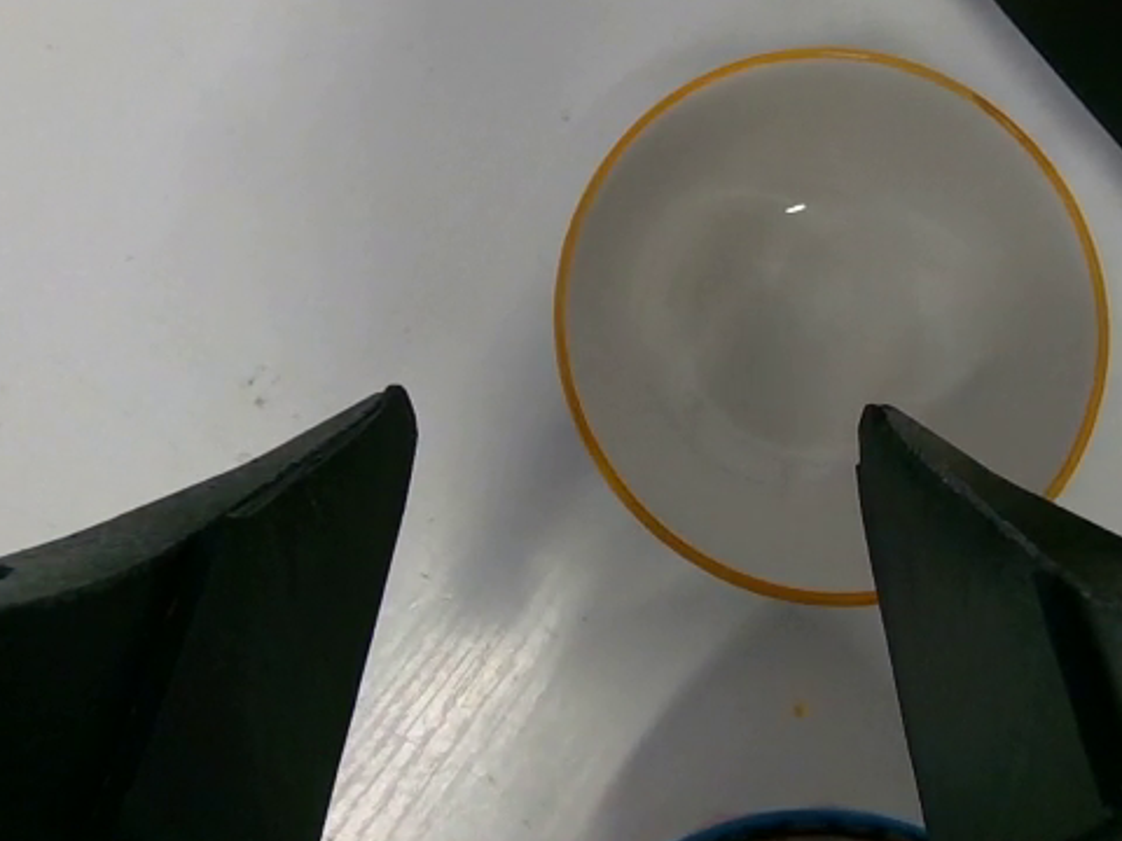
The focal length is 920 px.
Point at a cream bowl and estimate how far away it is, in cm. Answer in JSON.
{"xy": [821, 237], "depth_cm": 23.7}
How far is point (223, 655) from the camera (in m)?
0.088
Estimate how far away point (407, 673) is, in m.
0.219
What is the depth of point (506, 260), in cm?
23.5
